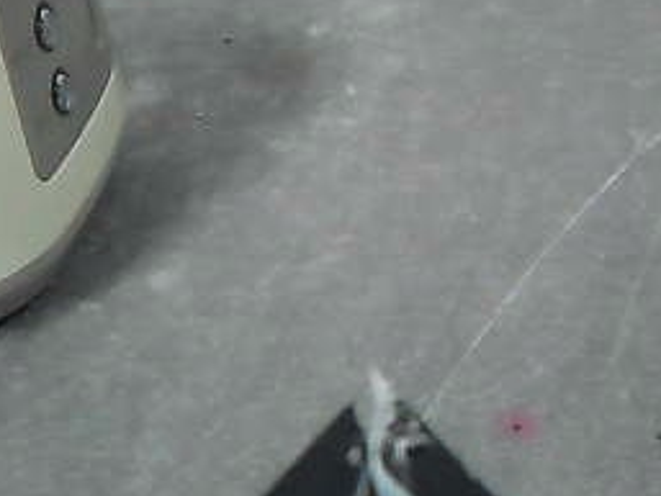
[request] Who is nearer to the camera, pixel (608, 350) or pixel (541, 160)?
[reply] pixel (608, 350)
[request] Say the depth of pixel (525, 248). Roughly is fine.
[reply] 369 mm
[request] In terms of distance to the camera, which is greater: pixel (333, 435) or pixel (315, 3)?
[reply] pixel (315, 3)
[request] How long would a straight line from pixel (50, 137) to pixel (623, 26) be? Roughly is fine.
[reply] 266 mm
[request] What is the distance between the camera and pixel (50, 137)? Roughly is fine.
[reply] 344 mm
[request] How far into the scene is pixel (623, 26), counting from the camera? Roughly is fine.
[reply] 496 mm
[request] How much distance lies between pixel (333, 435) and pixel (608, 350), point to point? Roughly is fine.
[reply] 219 mm
